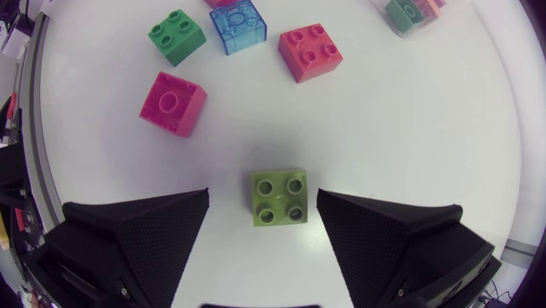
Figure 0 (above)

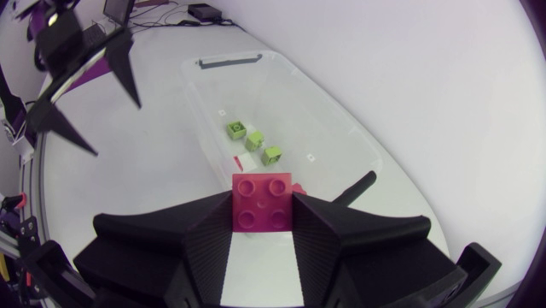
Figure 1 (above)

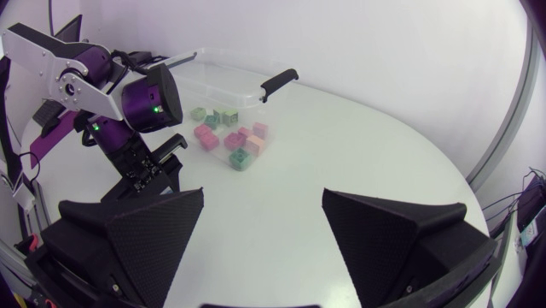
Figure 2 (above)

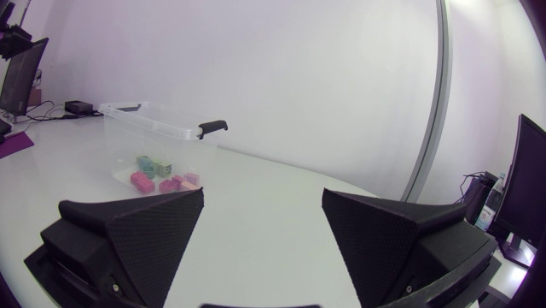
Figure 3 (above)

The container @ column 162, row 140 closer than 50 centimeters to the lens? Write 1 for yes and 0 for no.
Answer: 1
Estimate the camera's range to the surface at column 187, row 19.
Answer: about 70.9 centimeters
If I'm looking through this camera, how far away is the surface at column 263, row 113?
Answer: about 78.3 centimeters
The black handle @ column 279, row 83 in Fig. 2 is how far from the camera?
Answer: about 28.8 centimeters
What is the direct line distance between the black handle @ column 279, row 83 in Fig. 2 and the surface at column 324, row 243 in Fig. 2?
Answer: about 26.5 centimeters
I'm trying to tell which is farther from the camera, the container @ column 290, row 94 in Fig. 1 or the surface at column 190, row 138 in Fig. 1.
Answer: the surface at column 190, row 138 in Fig. 1
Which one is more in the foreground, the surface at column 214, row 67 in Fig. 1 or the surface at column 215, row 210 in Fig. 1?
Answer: the surface at column 215, row 210 in Fig. 1
